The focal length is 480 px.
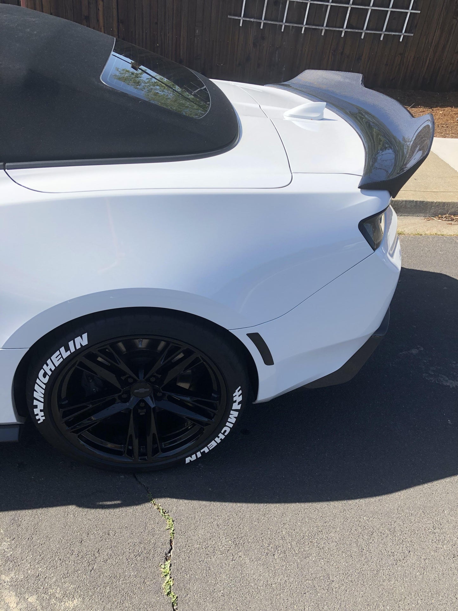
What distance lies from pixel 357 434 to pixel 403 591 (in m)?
0.75

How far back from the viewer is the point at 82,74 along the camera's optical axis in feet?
6.11

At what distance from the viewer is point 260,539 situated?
1.98 meters

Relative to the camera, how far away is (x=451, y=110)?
25.3ft

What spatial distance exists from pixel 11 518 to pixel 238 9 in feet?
24.0

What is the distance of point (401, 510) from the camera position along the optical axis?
7.00 feet

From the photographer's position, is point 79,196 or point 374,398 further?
point 374,398

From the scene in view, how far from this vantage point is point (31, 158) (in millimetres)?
1725

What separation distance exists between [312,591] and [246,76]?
24.8 feet

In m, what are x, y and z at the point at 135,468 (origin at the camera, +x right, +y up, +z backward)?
(-0.41, -0.73, -2.14)

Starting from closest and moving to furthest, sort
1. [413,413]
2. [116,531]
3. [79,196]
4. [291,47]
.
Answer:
[79,196], [116,531], [413,413], [291,47]

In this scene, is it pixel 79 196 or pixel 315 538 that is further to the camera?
pixel 315 538

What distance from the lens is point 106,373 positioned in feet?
6.30

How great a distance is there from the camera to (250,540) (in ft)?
6.48

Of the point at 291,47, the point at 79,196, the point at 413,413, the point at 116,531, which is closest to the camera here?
the point at 79,196

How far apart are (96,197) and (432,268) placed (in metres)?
3.09

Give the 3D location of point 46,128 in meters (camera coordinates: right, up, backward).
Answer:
(-0.66, 0.64, -1.74)

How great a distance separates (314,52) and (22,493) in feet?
25.2

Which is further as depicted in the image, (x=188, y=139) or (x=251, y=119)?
(x=251, y=119)

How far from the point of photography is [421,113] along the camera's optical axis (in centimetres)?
731

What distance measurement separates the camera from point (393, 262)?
2117 millimetres

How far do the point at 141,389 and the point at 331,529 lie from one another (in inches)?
39.3

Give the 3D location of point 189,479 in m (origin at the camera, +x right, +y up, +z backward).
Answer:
(-0.18, -0.79, -2.20)
